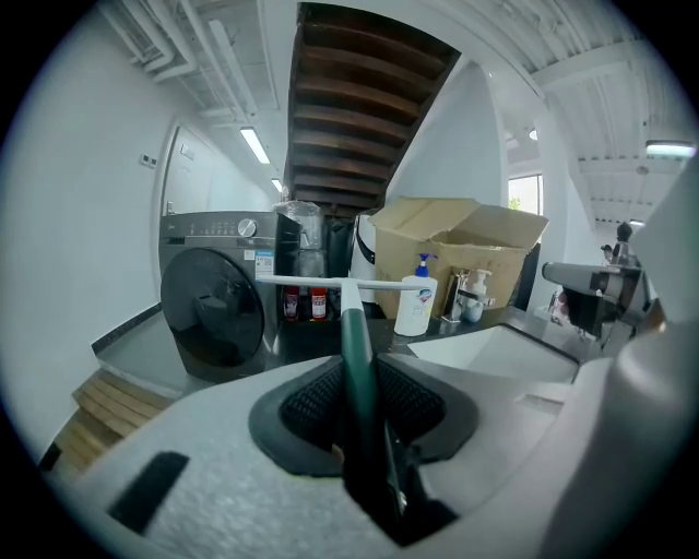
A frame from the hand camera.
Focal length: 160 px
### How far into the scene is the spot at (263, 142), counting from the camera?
I'd estimate 2190 millimetres.

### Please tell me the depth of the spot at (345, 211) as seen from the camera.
The spot at (345, 211) sits about 2317 millimetres away.

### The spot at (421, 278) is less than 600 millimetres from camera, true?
Yes

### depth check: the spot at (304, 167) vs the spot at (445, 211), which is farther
The spot at (304, 167), by depth.

